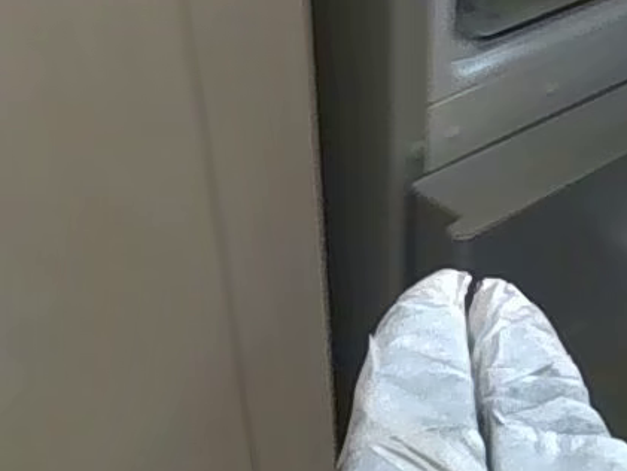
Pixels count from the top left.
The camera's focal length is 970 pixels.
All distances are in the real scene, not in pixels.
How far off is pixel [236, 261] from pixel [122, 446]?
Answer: 0.117 m.
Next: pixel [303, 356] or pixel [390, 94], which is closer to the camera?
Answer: Pixel [390, 94].
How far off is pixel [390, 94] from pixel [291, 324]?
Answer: 0.152 m.
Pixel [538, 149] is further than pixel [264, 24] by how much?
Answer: 0.091 m.
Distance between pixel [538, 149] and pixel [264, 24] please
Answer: 0.183 m.
